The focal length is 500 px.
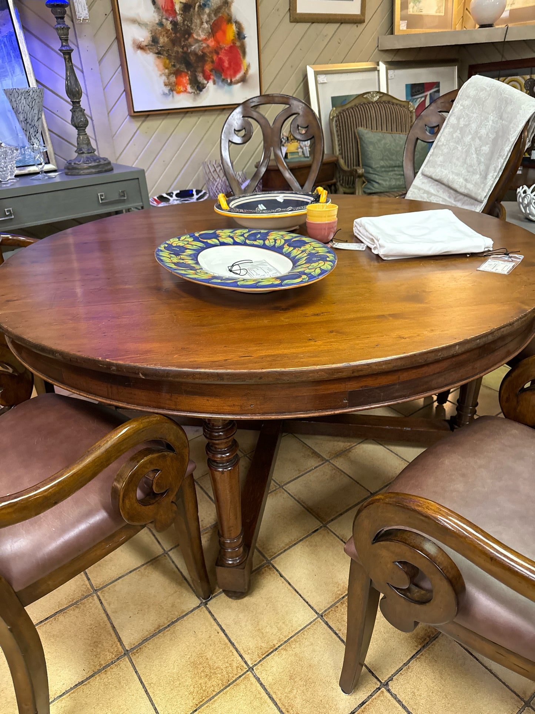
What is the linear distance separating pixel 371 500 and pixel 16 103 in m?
2.57

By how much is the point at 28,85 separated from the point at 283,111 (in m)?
1.37

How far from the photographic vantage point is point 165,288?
1162 mm

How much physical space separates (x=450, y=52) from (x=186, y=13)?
244cm

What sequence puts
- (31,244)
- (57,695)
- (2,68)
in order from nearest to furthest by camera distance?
1. (57,695)
2. (31,244)
3. (2,68)

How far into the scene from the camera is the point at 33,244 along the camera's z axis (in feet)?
5.09

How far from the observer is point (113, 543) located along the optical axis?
38.3 inches

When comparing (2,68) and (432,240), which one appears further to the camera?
(2,68)

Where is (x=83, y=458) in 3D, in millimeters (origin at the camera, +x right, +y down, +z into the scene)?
(-284, 157, 771)

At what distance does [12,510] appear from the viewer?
27.7 inches

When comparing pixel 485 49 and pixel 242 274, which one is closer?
pixel 242 274

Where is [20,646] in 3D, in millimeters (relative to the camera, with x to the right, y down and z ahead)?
(-412, 483, 834)

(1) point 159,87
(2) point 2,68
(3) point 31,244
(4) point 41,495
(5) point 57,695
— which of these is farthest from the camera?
(1) point 159,87

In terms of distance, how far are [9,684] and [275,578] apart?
66 centimetres

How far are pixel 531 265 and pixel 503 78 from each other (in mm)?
3493

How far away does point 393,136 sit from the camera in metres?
3.47

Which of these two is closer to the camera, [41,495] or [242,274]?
[41,495]

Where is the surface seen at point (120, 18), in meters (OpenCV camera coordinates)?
(-0.81, -1.85, 2.74)

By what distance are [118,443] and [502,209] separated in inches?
64.3

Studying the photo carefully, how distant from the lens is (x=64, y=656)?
3.92 ft

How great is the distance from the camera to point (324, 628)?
4.02 ft

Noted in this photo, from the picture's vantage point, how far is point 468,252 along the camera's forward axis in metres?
1.26

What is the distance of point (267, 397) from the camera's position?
34.1 inches
